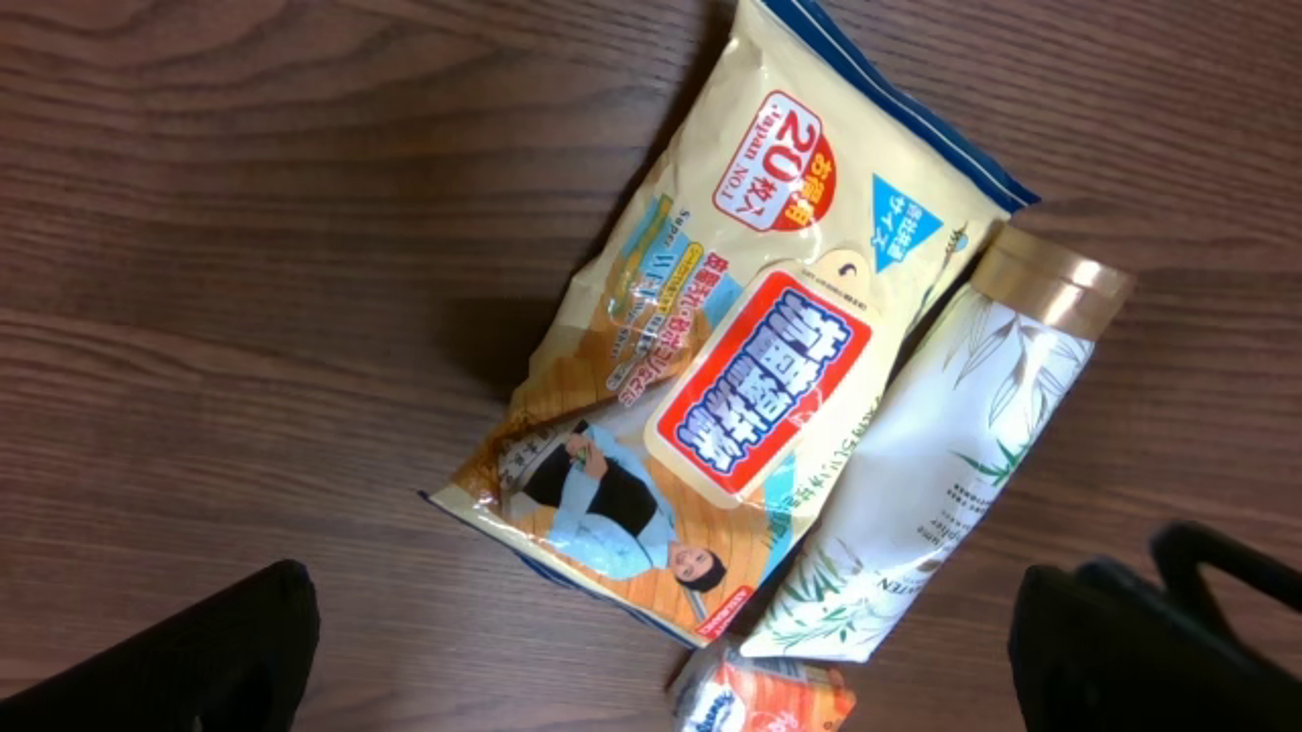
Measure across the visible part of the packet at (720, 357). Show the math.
Real size ≈ 19.6 cm
Endpoints: (573, 584), (893, 91)
Size in pixels = √((893 - 573)² + (584 - 91)²) = 588 px
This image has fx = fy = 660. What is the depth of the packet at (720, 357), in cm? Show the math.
Depth = focal length · real size / size in pixels = 660 · 19.6 / 588 = 22.0 cm
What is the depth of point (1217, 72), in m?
0.244
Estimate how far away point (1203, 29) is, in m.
0.238
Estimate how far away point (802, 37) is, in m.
0.202
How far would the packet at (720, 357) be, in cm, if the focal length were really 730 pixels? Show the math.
Depth = focal length · real size / size in pixels = 730 · 19.6 / 588 = 24.3 cm
